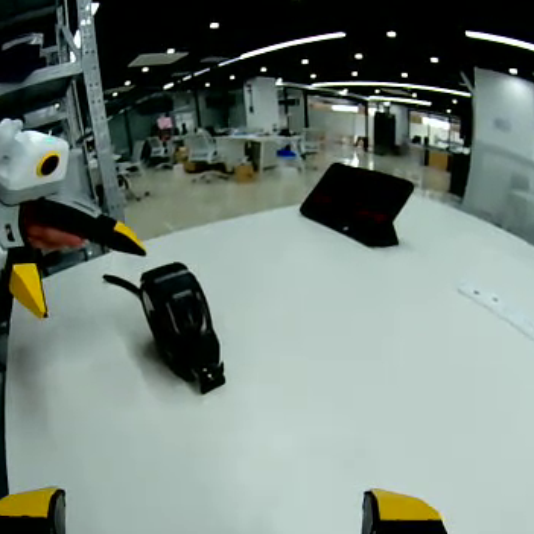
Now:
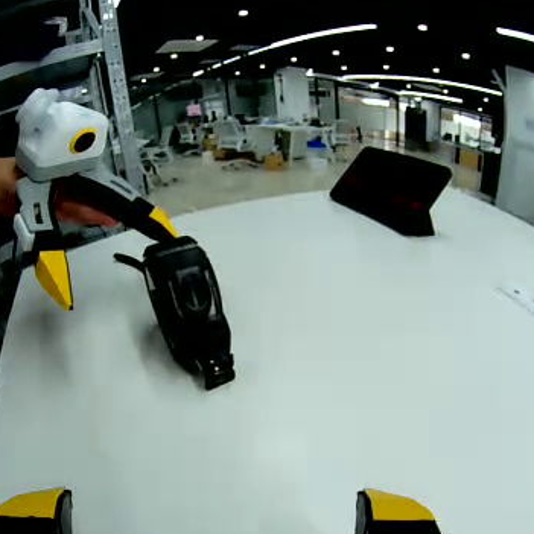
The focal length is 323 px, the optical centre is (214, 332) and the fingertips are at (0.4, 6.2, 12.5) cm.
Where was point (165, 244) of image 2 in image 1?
[156, 268]
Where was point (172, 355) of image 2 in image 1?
[168, 365]
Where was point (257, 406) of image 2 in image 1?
[247, 411]
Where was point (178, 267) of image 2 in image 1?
[174, 290]
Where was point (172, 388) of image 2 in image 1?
[169, 395]
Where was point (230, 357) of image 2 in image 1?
[221, 365]
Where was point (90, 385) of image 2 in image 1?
[95, 395]
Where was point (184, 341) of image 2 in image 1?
[180, 353]
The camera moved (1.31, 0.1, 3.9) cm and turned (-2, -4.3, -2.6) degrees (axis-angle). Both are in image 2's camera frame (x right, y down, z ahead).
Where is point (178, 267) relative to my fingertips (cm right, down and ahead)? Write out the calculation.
Same point in image 1: (174, 290)
Lens distortion: small
With the camera's turn undone = (174, 290) rotated by (2, 4.3, 2.6) degrees = (200, 278)
Shift in x = 200 - 178 = 22 px
Pixels from centre = 200 - 214 = -14 px
Depth = (focal length * move right - pixels from centre * move ahead) / shift = (323 * 1.31 - (-14) * 3.9) / 22 = (423.13 - (-54.6)) / 22 = 477.73 / 22 = 21.7 cm
Right of the camera = (x - centre x) * depth / focal length = (178 - 214) * 21.7 / 323 = -2.4 cm
Down from the camera = (y - centre y) * depth / focal length = (267 - 332) * 21.7 / 323 = -4.4 cm
From the fingertips = (right, down, depth) - fingertips = (-2.4, -4.4, 21.7) - (0.4, 6.2, 12.5) = (-2.8, -10.6, 9.2) cm
Between the fingers? no
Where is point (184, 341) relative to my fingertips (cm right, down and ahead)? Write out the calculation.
Same point in image 1: (180, 353)
Lens distortion: small
With the camera's turn undone = (180, 353) rotated by (2, 4.3, 2.6) degrees = (204, 341)
Shift in x = 204 - 184 = 20 px
Pixels from centre = 204 - 214 = -10 px
Depth = (focal length * move right - pixels from centre * move ahead) / shift = (323 * 1.31 - (-10) * 3.9) / 20 = (423.13 - (-39)) / 20 = 462.13 / 20 = 23.1 cm
Right of the camera = (x - centre x) * depth / focal length = (184 - 214) * 23.1 / 323 = -2.1 cm
Down from the camera = (y - centre y) * depth / focal length = (341 - 332) * 23.1 / 323 = 0.6 cm
From the fingertips = (right, down, depth) - fingertips = (-2.1, 0.6, 23.1) - (0.4, 6.2, 12.5) = (-2.5, -5.6, 10.6) cm
Between the fingers? no
